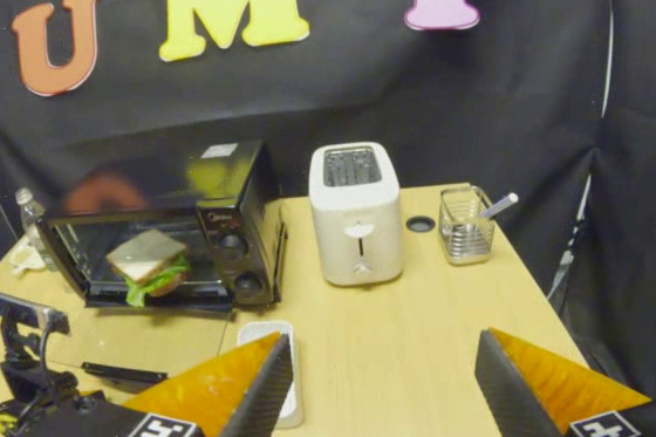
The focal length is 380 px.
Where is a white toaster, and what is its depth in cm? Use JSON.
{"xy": [350, 181], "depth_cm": 52.3}
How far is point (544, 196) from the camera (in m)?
0.96
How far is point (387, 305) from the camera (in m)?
0.52
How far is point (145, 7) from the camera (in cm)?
66.6
